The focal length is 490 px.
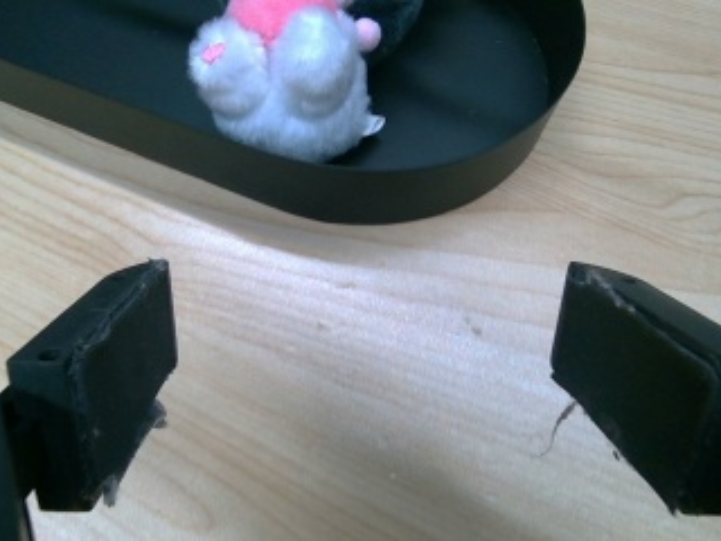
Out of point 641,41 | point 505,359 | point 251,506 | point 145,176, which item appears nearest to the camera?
point 251,506

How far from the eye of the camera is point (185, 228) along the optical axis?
163mm

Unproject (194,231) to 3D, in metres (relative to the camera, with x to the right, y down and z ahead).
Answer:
(-0.057, -0.013, 0.163)

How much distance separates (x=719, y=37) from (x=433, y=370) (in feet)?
0.65

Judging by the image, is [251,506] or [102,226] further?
[102,226]

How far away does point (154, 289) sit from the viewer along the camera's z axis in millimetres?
86

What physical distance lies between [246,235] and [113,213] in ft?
0.16

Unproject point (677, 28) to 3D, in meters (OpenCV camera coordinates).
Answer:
(0.136, -0.105, 0.221)

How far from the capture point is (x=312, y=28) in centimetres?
13.0

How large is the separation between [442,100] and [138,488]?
0.552 ft

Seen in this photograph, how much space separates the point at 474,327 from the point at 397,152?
2.75 inches

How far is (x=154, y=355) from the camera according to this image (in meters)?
0.09

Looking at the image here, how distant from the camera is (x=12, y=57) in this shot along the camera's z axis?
7.62 inches

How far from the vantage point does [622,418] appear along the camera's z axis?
0.271 feet

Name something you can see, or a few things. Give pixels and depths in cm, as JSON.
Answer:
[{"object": "tray wall", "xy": [388, 197], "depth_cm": 15.3}, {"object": "plush", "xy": [291, 73], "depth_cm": 13.3}]

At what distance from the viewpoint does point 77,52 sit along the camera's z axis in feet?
0.64

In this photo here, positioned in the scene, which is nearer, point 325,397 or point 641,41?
point 325,397

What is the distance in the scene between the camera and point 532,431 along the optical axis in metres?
0.14
